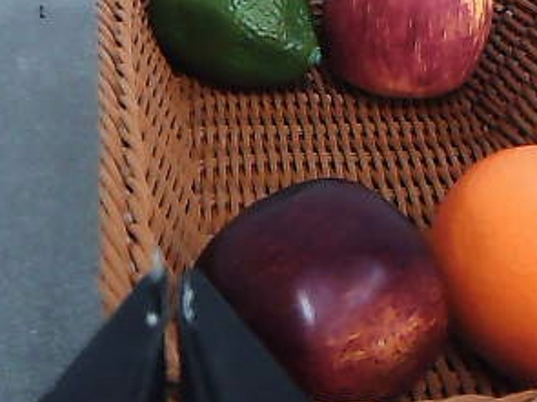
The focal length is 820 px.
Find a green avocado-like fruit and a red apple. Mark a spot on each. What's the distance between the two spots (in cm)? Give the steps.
Green avocado-like fruit: at (232, 22), depth ≈ 34.9 cm
Red apple: at (408, 0), depth ≈ 33.3 cm
Difference in the image plane ≈ 7.0 cm
Depth difference = 34.9 - 33.3 = 1.6 cm
Straight-line distance = √(difference in the image plane² + depth difference²) = √(7.0² + 1.6²) = 7.2 cm
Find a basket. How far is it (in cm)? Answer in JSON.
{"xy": [190, 150], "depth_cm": 33.7}
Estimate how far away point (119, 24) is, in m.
0.314
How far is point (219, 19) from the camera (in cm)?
35.1
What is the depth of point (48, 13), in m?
0.467
